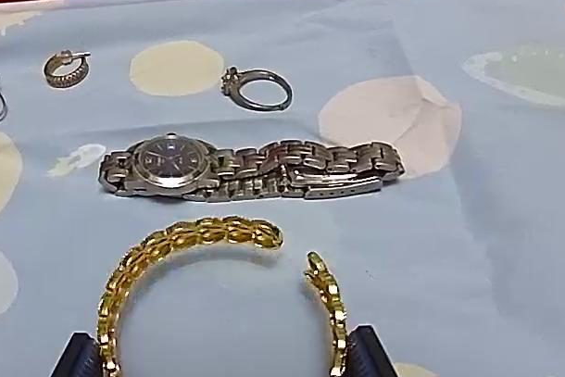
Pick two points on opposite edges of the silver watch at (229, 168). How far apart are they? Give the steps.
True span ≈ 9.1 cm
Edges: (101, 163), (398, 176)
Span in the image = √((398 − 101)² + (176 − 163)²) = 297 px
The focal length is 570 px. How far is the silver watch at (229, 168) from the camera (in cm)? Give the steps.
Distance = focal length × true span ÷ span in the image = 570 × 9.1 ÷ 297 = 17.5 cm
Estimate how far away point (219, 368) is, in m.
0.136
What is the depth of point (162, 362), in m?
0.138
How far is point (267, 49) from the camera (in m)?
0.210
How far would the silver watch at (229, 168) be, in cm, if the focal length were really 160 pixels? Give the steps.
Distance = focal length × true span ÷ span in the image = 160 × 9.1 ÷ 297 = 4.9 cm
